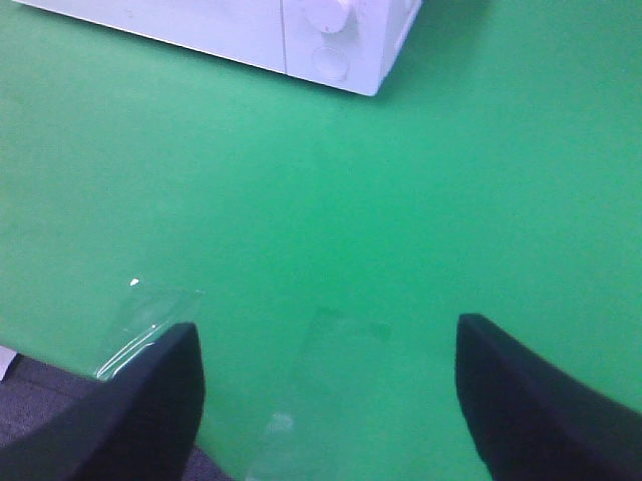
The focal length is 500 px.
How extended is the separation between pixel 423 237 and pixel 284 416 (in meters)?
0.171

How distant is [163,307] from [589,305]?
31.2 centimetres

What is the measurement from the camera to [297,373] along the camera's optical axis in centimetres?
34.0

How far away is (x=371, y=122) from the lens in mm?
461

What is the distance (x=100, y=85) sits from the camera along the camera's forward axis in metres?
0.473

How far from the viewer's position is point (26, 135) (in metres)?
0.440

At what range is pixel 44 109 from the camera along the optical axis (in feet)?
1.494

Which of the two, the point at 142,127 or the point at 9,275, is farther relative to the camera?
the point at 142,127

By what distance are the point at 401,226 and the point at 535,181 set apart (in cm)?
12.7

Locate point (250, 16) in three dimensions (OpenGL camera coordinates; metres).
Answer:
(-0.063, 0.182, -0.446)

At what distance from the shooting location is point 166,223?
1.306ft

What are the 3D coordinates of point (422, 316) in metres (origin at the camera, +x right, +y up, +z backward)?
(0.073, -0.068, -0.364)

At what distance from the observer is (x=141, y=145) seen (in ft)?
1.437

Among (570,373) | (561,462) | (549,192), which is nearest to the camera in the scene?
(561,462)

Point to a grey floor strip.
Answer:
(40, 396)

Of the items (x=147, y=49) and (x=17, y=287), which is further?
(x=147, y=49)

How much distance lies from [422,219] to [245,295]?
6.07 inches

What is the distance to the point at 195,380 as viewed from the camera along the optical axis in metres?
0.123
